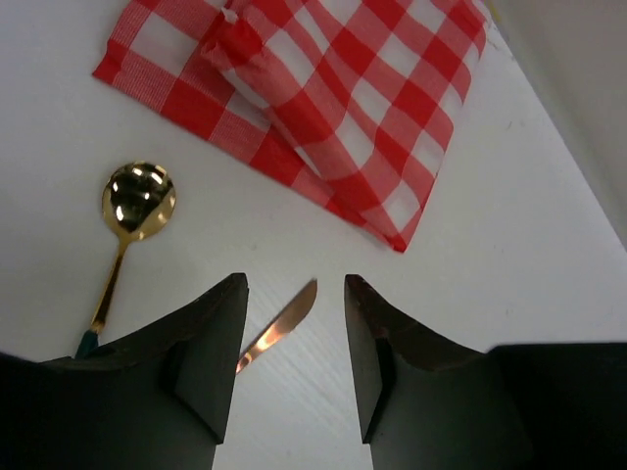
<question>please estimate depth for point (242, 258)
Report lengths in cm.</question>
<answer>25.9 cm.</answer>
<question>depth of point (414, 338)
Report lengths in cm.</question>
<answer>8.4 cm.</answer>
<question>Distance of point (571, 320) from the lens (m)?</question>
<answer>0.408 m.</answer>
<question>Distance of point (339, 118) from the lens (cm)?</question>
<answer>24.0 cm.</answer>
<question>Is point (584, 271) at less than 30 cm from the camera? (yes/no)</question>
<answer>No.</answer>
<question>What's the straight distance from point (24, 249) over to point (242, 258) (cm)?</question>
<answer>12.2 cm.</answer>
